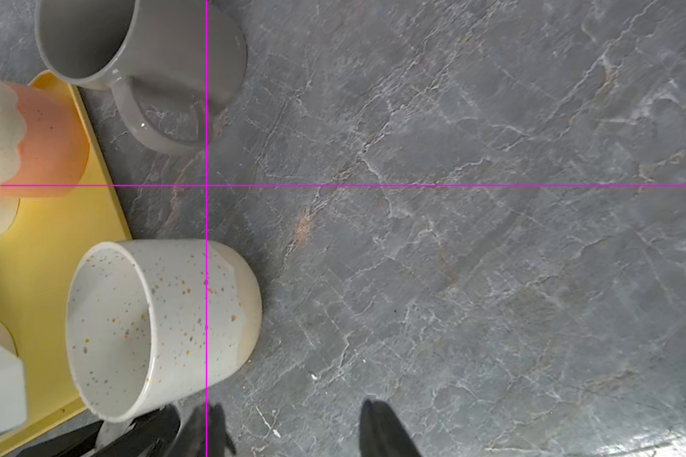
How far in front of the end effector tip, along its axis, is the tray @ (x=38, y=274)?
26.5 cm more.
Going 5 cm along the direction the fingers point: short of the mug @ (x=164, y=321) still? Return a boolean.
True
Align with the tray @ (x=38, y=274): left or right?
It's left for the tray @ (x=38, y=274).
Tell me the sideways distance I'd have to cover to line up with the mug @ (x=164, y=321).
Best guess: 6.5 cm to the left.
